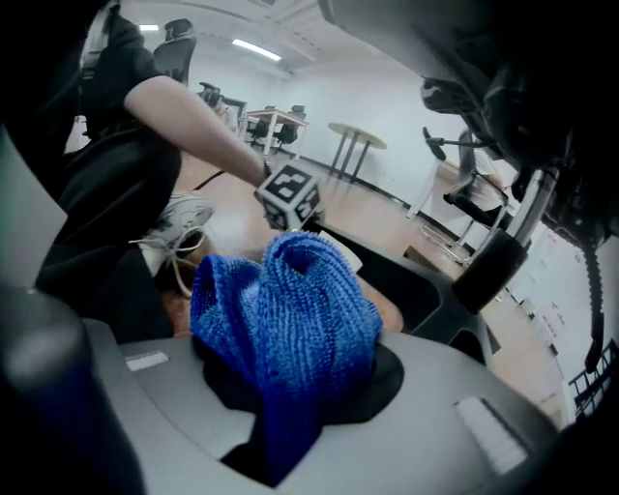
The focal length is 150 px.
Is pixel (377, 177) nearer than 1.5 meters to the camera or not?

No

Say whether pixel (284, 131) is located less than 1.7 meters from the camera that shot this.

No

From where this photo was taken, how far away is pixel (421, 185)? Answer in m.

It's roughly 1.92 meters from the lens.

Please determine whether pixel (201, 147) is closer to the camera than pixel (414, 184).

Yes

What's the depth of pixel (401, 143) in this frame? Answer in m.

Looks like 1.89 meters.

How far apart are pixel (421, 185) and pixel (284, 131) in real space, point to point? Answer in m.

That's roughly 2.86 meters.

